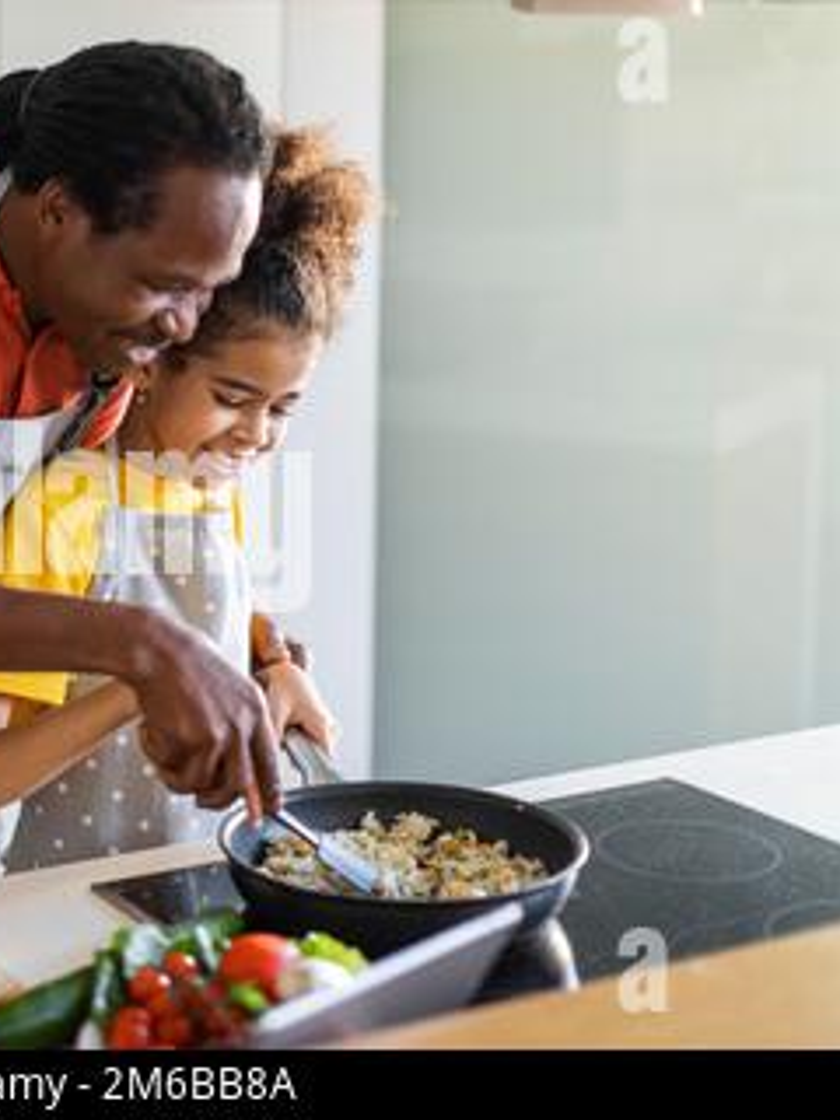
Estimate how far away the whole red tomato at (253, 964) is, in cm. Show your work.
Edge pixels: (222, 952), (289, 969)
True size ≈ 3.9 cm
Size in pixels = √((289 - 222)² + (969 - 952)²) = 69 px
Focal length ≈ 2410 px
Distance = focal length × true size / size in pixels = 2410 × 3.9 / 69 = 136.2 cm
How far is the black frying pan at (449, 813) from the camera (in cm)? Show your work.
Edge pixels: (225, 862), (587, 862)
True size ≈ 24.4 cm
Size in pixels = 587 - 225 = 362 px
Distance = focal length × true size / size in pixels = 2410 × 24.4 / 362 = 162.4 cm
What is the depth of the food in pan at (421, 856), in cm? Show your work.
Edge pixels: (258, 859), (541, 859)
True size ≈ 19.3 cm
Size in pixels = 541 - 258 = 283 px
Distance = focal length × true size / size in pixels = 2410 × 19.3 / 283 = 164.4 cm
